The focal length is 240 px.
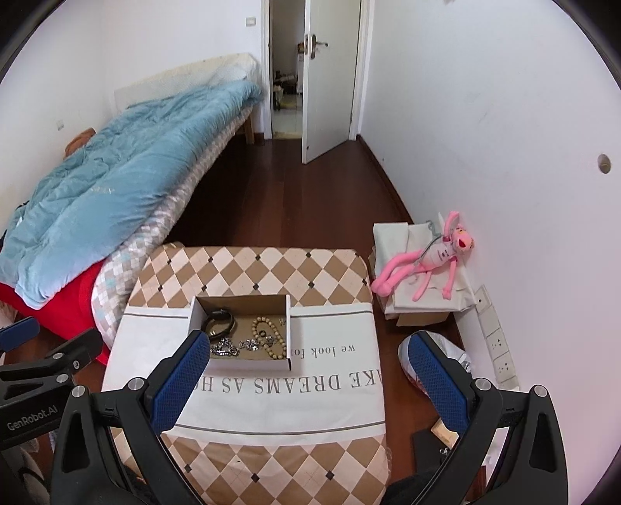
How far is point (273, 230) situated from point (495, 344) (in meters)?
1.195

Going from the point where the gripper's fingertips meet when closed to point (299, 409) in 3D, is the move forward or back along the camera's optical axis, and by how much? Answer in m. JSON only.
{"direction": "forward", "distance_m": 0.229}

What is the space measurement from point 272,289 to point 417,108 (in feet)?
4.009

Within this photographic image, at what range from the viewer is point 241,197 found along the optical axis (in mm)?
1517

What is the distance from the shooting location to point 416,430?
26.40 inches

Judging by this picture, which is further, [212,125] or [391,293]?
[212,125]

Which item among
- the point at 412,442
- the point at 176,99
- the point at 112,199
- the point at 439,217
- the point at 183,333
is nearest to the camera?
the point at 183,333

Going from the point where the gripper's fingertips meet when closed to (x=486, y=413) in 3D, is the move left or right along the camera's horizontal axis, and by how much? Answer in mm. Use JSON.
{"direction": "right", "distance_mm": 55}

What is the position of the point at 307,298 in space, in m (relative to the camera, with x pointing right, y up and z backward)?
(-0.001, -0.073, -0.507)

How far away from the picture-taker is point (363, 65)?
1597 mm

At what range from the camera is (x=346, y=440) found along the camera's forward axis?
1.055 ft

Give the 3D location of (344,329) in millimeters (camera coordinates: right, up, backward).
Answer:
(72, -130, -461)

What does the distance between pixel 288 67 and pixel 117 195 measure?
15.935 feet

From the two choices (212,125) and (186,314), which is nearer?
(186,314)

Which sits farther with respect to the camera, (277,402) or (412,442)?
(412,442)

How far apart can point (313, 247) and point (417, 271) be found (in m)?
0.557

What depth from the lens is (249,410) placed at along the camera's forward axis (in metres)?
0.351

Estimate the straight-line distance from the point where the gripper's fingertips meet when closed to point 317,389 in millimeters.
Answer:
314

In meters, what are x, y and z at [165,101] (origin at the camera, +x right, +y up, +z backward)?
(-1.228, 1.397, -1.431)

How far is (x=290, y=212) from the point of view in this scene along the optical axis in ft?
4.676

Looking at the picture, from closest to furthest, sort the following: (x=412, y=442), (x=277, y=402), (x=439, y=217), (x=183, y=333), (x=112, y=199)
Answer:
(x=277, y=402)
(x=183, y=333)
(x=112, y=199)
(x=412, y=442)
(x=439, y=217)

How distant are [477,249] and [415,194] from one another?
0.603 m

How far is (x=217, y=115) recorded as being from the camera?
1.033m

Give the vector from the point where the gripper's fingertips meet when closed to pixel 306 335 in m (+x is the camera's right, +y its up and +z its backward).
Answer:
(-0.006, -0.101, -0.323)

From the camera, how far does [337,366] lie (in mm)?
412

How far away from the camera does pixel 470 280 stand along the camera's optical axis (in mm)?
774

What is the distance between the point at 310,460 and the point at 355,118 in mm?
2554
